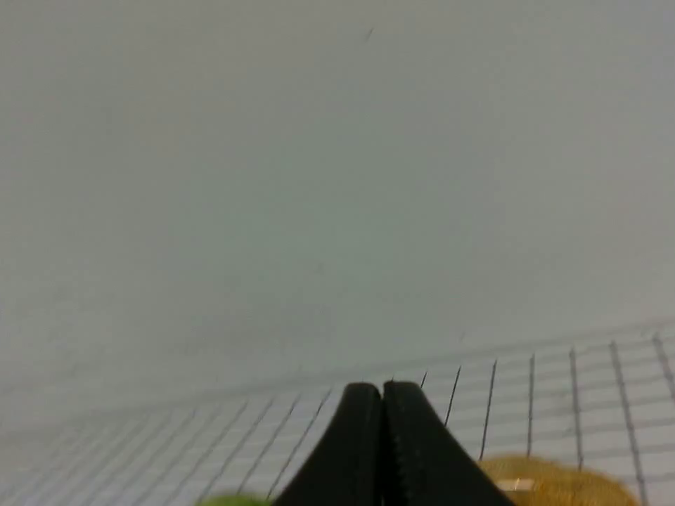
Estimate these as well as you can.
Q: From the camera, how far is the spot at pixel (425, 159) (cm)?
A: About 61.0 cm.
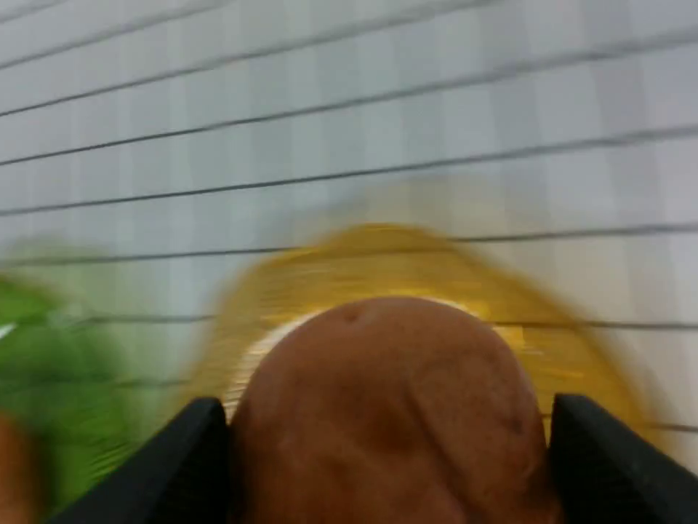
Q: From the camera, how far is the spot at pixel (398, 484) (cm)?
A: About 8.8 cm.
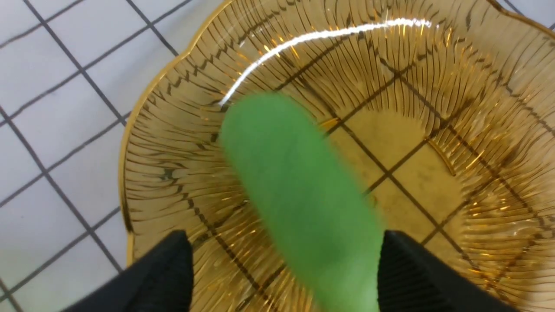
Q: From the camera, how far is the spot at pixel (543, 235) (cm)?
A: About 21.5 cm.
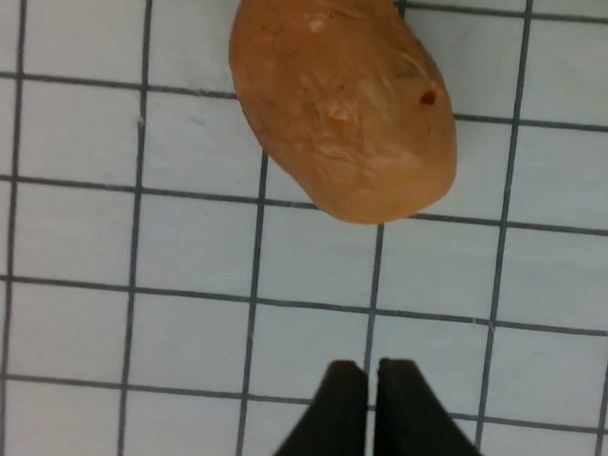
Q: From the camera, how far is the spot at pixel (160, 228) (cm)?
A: About 28.1 cm.
